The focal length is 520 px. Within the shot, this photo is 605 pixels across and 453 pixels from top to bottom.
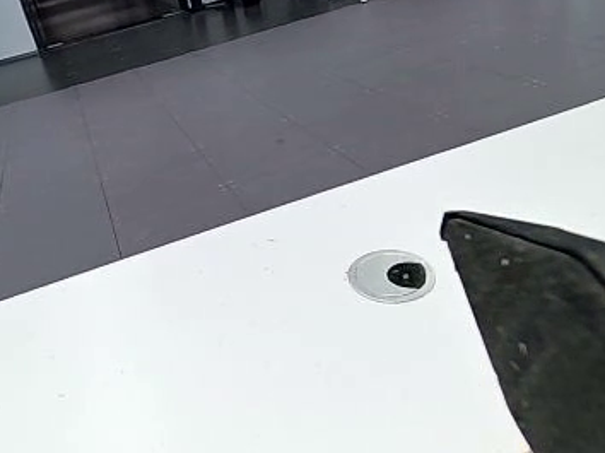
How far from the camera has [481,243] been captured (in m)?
0.09

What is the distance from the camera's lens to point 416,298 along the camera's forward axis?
39.0 cm

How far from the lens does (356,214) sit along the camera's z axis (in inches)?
19.62

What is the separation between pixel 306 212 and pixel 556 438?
44.0 cm

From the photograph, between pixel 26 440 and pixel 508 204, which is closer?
pixel 26 440

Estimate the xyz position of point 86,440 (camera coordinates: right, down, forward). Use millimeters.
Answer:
(-134, 133, 309)

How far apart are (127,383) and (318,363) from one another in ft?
0.43

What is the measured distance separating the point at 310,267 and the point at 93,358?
185 mm

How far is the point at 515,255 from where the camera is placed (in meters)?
0.08

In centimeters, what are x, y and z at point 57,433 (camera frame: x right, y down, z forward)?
(-15.6, 13.2, 31.5)

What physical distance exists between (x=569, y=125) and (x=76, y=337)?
1.778ft

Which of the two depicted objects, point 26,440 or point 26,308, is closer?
point 26,440

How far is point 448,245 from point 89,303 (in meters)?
0.39

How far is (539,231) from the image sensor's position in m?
0.08

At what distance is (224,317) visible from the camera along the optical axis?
39.3cm

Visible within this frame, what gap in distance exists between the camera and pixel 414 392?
1.043 feet

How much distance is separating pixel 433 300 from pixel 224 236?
0.658ft

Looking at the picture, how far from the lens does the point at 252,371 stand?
34.3cm

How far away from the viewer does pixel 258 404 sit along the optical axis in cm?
32.0

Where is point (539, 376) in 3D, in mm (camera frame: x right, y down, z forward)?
(33, 21, 79)
